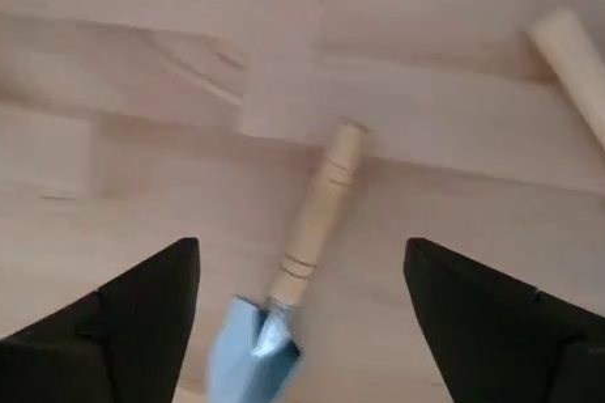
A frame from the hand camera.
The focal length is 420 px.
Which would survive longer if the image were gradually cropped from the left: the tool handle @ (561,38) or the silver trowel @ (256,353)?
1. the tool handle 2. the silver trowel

1. the tool handle

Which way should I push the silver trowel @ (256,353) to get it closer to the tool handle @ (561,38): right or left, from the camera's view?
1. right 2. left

1. right

